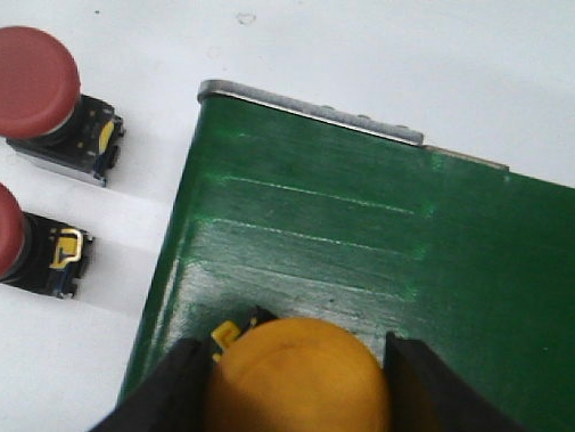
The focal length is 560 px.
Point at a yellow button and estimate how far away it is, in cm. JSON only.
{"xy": [297, 399], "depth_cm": 10.8}
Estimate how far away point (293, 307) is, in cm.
18.7
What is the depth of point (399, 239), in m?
0.192
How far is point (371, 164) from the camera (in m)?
0.195
